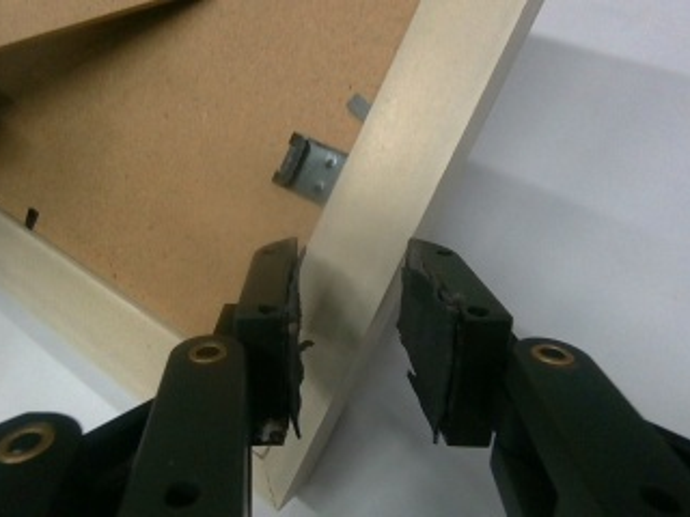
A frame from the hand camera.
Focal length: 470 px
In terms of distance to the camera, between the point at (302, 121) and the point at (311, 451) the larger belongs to the point at (302, 121).
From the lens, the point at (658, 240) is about 0.165 m away.
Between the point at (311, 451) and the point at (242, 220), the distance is 0.057 m.
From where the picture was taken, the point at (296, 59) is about 0.123 m away.
